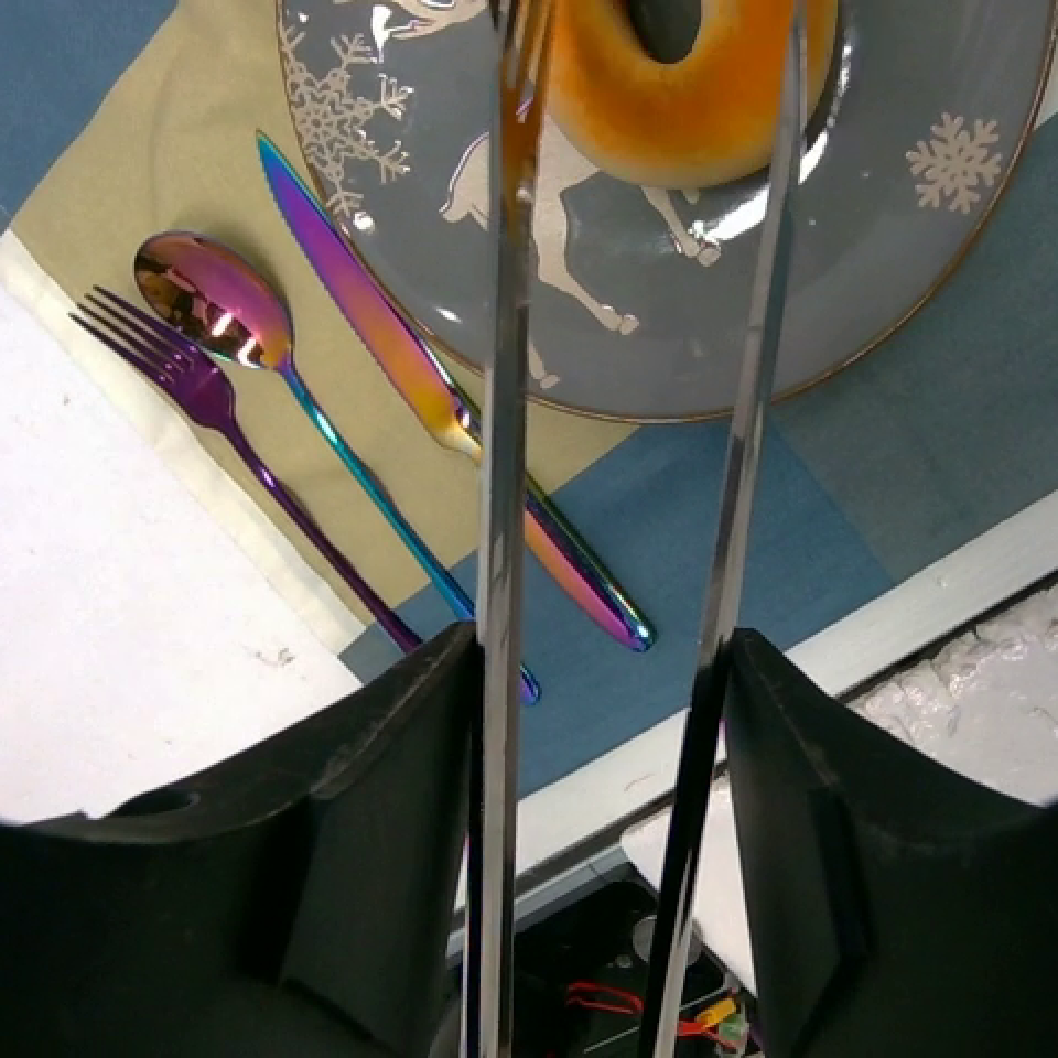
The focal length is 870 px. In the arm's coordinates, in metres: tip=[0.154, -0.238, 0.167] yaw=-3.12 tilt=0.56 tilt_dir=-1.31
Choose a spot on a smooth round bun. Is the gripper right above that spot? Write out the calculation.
Smooth round bun: pixel (688, 122)
Spot straight below the gripper: (690, 448)
Error right in the picture ~ 0.001 m
Error up in the picture ~ 0.094 m
Picture right, in the arm's axes = (cos(yaw), sin(yaw)) = (cos(-3.12), sin(-3.12)) = (-1.000, -0.022)
Picture up, in the arm's axes = (-sin(yaw), cos(yaw)) = (0.022, -1.000)
Move = error right * picture right + error up * picture up = 0.001 * (-1.000, -0.022) + 0.094 * (0.022, -1.000) = (0.001, -0.094) m
Target = tip + move = (0.154, -0.238) + (0.001, -0.094) = (0.155, -0.332) m
Distance to move = sqrt(0.001**2 + (-0.094)**2) = 0.094 m
Lined up (within 0.02 m)? 0.094 >= 0.02, so no
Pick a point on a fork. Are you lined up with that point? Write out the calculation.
Fork: pixel (146, 342)
Spot straight below the gripper: (690, 448)
Error right in the picture ~ -0.197 m
Error up in the picture ~ 0.029 m
Picture right, in the arm's axes = (cos(yaw), sin(yaw)) = (cos(-3.12), sin(-3.12)) = (-1.000, -0.022)
Picture up, in the arm's axes = (-sin(yaw), cos(yaw)) = (0.022, -1.000)
Move = error right * picture right + error up * picture up = -0.197 * (-1.000, -0.022) + 0.029 * (0.022, -1.000) = (0.198, -0.025) m
Target = tip + move = (0.154, -0.238) + (0.198, -0.025) = (0.352, -0.263) m
Distance to move = sqrt(0.198**2 + (-0.025)**2) = 0.200 m
Lined up (within 0.02 m)? 0.200 >= 0.02, so no
